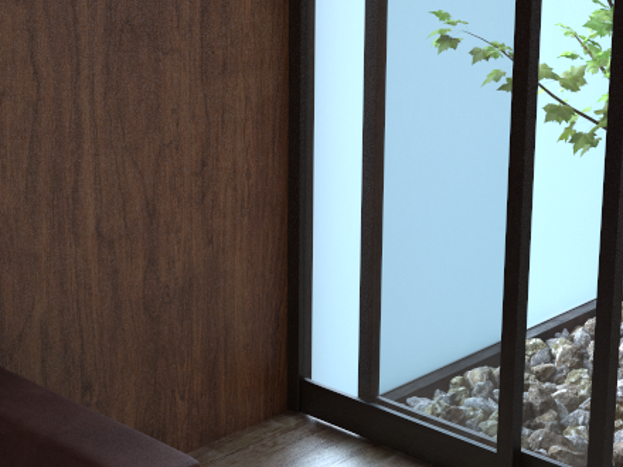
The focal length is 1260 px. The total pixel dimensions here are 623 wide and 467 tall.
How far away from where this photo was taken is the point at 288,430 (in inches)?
136

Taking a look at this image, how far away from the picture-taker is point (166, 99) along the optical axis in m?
3.05

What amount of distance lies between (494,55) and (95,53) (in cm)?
91

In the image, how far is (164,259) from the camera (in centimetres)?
315

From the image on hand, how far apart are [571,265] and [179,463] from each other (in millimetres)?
1092

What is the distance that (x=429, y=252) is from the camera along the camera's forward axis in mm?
3117

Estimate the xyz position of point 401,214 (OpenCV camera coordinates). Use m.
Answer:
(0.23, -0.05, 3.16)

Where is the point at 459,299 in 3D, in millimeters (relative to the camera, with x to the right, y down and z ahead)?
(363, 161, 3079)

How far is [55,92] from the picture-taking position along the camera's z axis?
2.82m

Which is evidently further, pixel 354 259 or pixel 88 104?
pixel 354 259

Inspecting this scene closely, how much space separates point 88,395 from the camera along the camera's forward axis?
10.1 ft

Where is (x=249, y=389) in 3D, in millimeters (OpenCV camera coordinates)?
(-162, 420, 3465)

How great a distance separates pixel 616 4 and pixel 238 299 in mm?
1297

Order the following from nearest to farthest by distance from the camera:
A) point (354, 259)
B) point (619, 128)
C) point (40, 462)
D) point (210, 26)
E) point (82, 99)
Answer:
1. point (40, 462)
2. point (619, 128)
3. point (82, 99)
4. point (210, 26)
5. point (354, 259)

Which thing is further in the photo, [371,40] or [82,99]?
[371,40]

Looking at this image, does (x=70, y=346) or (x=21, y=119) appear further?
(x=70, y=346)

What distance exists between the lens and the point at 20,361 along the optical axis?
9.55 feet

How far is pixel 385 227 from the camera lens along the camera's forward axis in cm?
321

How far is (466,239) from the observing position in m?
3.03

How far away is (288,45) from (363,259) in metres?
0.60

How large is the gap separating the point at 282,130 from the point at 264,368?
2.15 ft

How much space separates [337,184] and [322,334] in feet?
1.42

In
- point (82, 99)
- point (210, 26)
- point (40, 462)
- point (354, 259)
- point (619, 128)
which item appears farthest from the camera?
point (354, 259)
